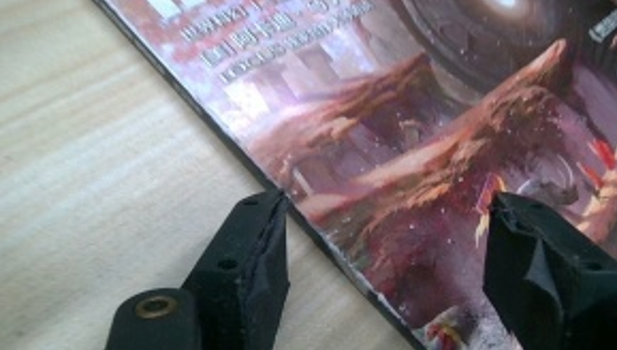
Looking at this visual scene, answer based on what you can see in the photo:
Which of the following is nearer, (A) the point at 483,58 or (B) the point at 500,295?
(B) the point at 500,295

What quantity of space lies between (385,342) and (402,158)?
0.175ft

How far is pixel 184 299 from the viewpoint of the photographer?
6.5cm

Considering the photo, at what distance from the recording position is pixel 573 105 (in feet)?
0.52

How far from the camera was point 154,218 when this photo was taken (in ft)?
0.39

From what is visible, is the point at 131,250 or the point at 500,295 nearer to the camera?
the point at 500,295

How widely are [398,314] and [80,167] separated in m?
0.09

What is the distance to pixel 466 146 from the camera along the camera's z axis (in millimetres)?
138

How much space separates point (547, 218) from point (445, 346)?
0.05m

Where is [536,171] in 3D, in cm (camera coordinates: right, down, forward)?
(6.8, -0.1, 13.4)

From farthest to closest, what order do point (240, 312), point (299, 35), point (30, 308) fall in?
point (299, 35) → point (30, 308) → point (240, 312)

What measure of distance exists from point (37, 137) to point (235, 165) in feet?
0.16

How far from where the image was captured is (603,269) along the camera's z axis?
6.3 cm

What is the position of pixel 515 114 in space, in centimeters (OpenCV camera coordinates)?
(6.9, -2.0, 15.1)

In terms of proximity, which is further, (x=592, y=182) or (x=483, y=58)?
(x=483, y=58)

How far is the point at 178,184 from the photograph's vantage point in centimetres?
12.3

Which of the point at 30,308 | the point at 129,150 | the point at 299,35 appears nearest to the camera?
the point at 30,308

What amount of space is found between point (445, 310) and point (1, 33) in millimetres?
143

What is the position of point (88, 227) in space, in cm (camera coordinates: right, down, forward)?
(-5.2, 1.3, 11.4)

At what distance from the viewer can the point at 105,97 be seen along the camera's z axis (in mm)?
133

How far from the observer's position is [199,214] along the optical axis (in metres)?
0.12

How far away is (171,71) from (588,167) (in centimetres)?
13.5

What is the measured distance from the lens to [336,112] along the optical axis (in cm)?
14.1
